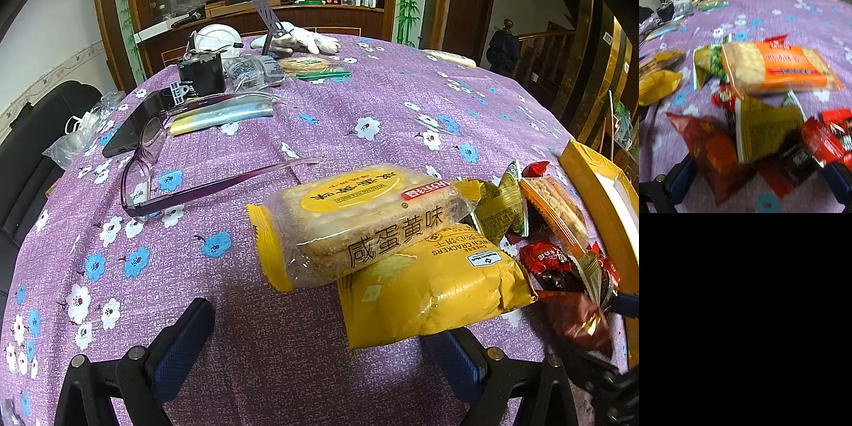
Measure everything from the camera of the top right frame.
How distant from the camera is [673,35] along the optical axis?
0.775 ft

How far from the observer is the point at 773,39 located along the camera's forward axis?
0.135 m

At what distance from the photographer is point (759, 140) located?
94 mm

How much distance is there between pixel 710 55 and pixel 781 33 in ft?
0.425

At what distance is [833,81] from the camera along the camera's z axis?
11.5 centimetres

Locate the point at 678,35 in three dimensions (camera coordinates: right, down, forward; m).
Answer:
(-0.146, -0.150, 0.232)

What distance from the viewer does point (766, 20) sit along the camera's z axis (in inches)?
8.62

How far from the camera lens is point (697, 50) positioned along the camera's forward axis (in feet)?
0.441

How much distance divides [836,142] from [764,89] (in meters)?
0.069

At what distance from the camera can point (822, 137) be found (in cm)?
8.1

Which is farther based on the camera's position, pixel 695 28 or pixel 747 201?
pixel 695 28

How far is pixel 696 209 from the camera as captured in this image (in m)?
0.090

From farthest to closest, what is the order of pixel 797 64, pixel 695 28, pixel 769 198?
pixel 695 28 > pixel 797 64 > pixel 769 198

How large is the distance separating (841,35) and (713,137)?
0.922ft

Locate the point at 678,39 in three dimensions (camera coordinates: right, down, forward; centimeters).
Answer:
(-13.7, -13.1, 22.1)

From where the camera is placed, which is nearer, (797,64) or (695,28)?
(797,64)

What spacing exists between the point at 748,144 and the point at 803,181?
54 mm

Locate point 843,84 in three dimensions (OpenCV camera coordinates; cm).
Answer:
(12.1, -2.9, 13.4)

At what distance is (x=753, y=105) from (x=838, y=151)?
73 mm

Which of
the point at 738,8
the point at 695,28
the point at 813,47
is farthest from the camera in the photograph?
the point at 738,8

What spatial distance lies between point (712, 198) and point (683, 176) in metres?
0.039

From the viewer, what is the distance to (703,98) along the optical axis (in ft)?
0.476

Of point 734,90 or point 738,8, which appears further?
point 738,8
